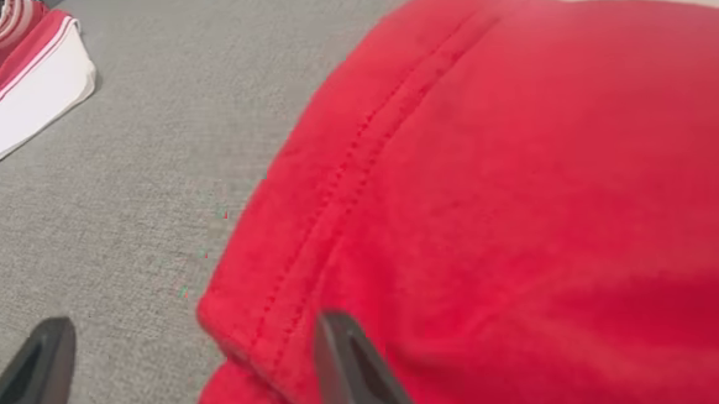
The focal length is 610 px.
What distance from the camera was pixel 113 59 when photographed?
14.58 inches

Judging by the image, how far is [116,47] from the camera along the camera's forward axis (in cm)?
38.3

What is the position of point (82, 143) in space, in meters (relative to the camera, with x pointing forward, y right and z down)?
(0.305, -0.144, -0.032)

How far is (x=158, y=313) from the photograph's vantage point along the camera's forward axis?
0.208m

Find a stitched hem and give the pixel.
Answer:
(348,168)

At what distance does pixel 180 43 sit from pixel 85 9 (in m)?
0.190

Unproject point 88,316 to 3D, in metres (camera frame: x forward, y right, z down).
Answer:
(0.219, -0.102, 0.044)

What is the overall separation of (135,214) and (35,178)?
0.092m

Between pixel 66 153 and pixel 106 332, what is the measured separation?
13.4 cm

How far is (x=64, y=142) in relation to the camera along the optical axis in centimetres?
31.1

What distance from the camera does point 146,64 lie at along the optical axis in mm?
345

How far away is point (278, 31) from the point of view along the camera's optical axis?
31.7 centimetres

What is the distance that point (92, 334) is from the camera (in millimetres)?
213

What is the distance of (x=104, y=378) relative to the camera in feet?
0.651
